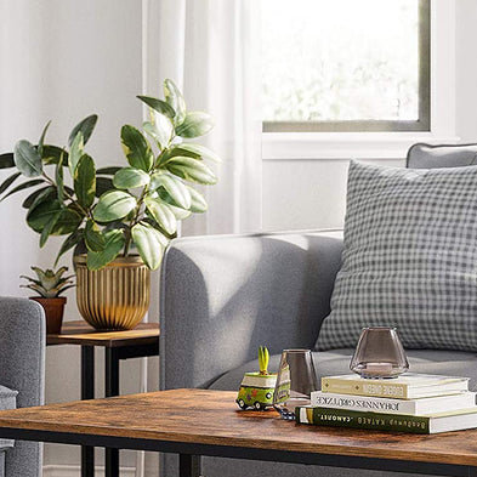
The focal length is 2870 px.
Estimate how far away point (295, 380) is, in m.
4.91
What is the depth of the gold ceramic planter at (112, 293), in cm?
751.8
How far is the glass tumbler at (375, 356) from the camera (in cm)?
472.4
